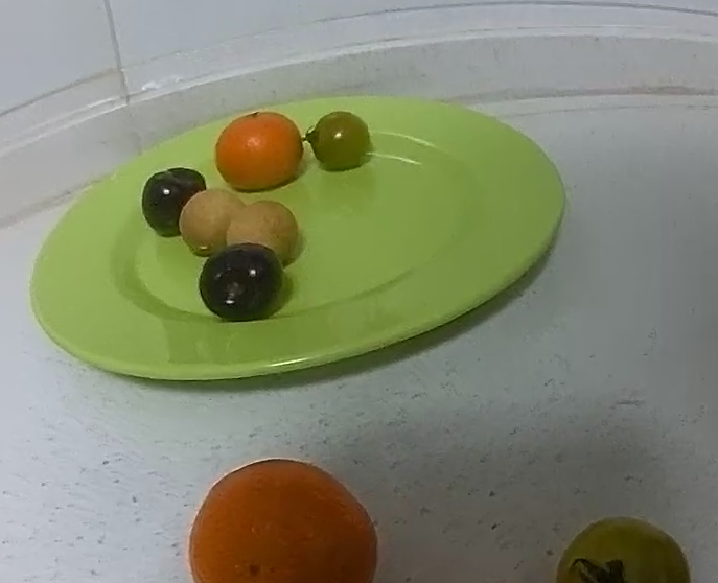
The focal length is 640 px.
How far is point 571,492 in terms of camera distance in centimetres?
15.4

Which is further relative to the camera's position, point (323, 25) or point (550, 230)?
point (323, 25)

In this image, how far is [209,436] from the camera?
187mm

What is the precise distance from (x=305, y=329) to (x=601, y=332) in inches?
3.82

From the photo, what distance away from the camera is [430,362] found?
20.1 cm

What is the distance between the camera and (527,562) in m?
0.139

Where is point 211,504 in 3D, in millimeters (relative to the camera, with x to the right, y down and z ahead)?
(-31, 42, 124)

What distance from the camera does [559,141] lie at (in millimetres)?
335

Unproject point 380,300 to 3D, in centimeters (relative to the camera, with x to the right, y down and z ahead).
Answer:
(0.7, 0.3, 20.8)

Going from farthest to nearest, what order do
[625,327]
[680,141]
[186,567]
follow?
[680,141] → [625,327] → [186,567]

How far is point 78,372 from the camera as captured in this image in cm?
22.2

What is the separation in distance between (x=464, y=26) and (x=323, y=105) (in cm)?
10.3

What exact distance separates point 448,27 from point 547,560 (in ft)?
1.070

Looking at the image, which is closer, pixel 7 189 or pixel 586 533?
pixel 586 533

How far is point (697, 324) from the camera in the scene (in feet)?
0.670

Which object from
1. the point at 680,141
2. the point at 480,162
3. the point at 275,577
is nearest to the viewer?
the point at 275,577

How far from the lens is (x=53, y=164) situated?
34.4 cm

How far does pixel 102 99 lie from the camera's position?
0.345 metres

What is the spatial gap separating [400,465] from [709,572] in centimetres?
8.6

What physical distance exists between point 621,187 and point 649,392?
14.1cm

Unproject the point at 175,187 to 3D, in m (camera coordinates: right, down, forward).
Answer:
(-0.078, -0.047, 0.266)

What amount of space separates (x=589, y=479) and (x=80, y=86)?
1.106 ft
